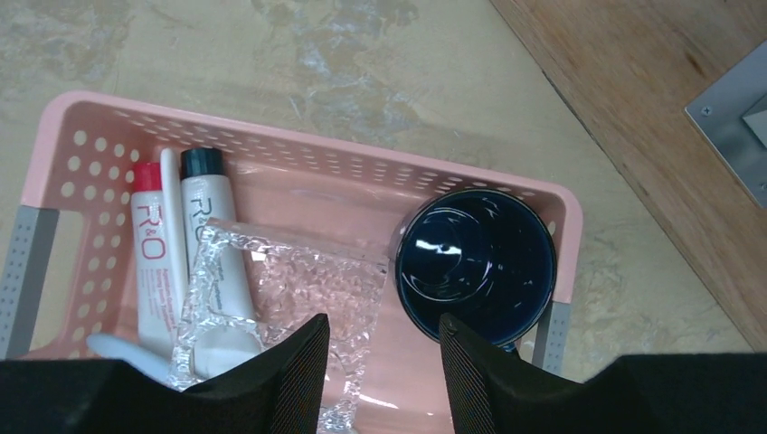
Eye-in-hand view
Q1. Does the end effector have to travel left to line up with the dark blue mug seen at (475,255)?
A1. no

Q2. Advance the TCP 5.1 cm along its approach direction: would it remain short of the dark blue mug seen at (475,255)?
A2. yes

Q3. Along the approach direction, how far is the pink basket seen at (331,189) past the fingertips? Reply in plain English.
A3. Close to 14.8 cm.

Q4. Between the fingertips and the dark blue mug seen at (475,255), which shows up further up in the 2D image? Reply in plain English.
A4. The dark blue mug seen at (475,255) is further up in the 2D image.

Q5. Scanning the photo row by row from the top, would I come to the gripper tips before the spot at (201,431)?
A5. Yes.

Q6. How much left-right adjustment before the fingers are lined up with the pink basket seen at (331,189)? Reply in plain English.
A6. 3.9 cm to the left.

